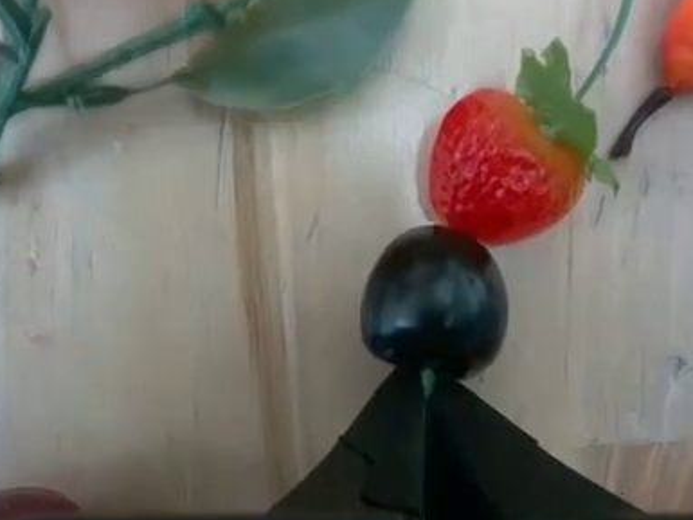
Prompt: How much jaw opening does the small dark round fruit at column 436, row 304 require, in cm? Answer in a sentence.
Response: For the small dark round fruit at column 436, row 304, the width is 2.4 cm.

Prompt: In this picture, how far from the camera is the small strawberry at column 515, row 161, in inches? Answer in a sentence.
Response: The small strawberry at column 515, row 161 lies at roughly 3.6 in from the camera.

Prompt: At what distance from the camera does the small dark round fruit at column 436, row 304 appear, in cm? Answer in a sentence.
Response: In this image, the depth of the small dark round fruit at column 436, row 304 is roughly 9.2 cm.

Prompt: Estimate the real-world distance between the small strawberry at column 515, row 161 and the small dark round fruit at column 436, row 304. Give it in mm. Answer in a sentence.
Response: The small dark round fruit at column 436, row 304 lies at a distance from the small strawberry at column 515, row 161 of about 26 mm.

